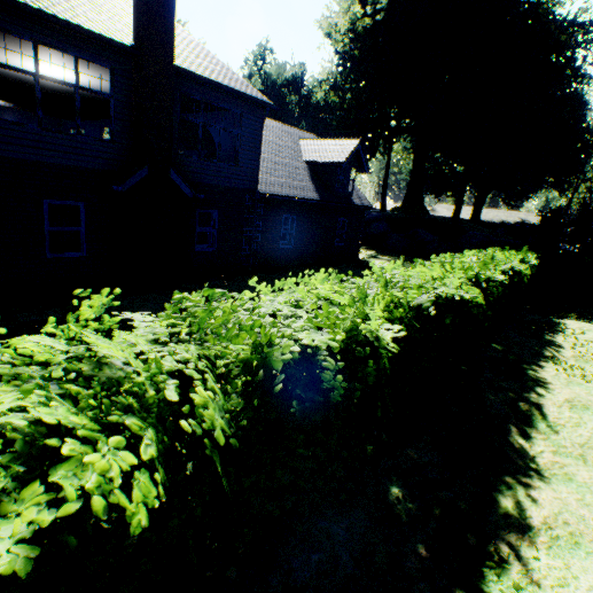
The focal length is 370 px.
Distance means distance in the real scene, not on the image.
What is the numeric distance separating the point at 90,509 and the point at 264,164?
1739cm

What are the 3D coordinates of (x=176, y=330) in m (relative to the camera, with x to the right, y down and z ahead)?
(-1.06, 0.30, 3.22)

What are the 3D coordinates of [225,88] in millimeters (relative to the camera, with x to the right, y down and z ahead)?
(-2512, -7313, 12944)

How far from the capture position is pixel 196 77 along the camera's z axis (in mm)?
11999

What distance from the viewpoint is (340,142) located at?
21110 millimetres

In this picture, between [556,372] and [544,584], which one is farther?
[556,372]

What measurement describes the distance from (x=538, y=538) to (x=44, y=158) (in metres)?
12.8

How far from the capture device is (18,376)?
2.96 m

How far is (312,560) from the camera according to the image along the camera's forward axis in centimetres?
378

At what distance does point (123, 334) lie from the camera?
3.42 meters

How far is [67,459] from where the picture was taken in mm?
2063

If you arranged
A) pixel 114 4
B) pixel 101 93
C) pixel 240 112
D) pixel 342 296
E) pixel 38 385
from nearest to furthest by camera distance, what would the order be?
pixel 38 385 → pixel 342 296 → pixel 101 93 → pixel 114 4 → pixel 240 112

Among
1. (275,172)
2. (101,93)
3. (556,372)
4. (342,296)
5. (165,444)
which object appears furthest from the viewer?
(275,172)

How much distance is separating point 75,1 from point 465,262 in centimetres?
1342

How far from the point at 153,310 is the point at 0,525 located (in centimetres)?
908

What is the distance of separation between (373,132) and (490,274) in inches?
1643

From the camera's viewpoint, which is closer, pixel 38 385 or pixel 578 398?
pixel 38 385

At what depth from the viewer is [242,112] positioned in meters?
14.3

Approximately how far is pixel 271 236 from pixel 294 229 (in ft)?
5.54

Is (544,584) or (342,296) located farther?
(342,296)

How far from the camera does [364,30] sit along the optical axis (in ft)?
131

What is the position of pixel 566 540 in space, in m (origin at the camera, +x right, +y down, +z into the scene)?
(3.39, 3.08, 4.64)

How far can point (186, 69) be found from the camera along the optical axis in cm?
1184
